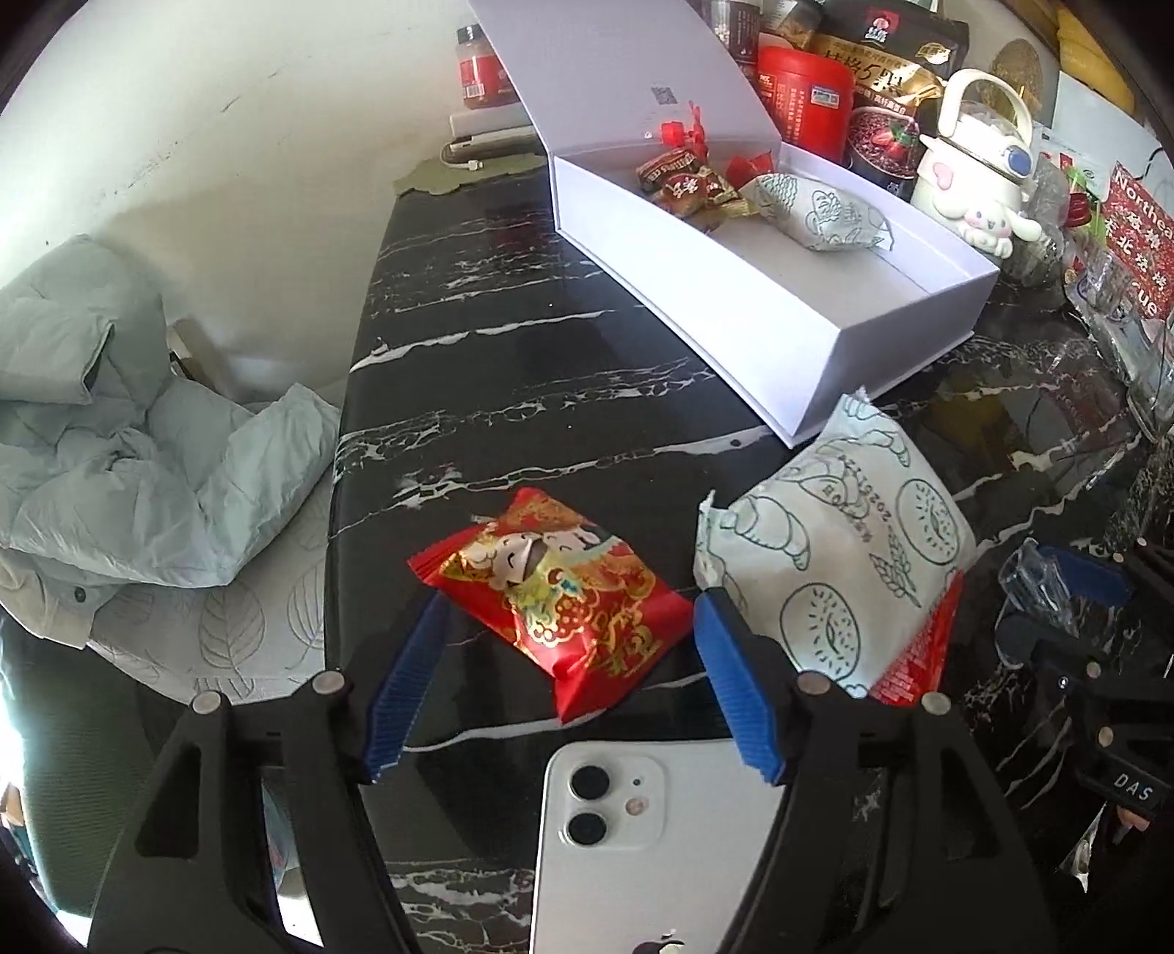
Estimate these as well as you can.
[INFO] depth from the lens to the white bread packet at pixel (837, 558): 103mm.
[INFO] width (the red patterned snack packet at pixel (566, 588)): 43mm.
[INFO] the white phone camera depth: 89mm.
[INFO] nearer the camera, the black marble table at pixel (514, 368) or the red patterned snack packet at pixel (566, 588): The red patterned snack packet.
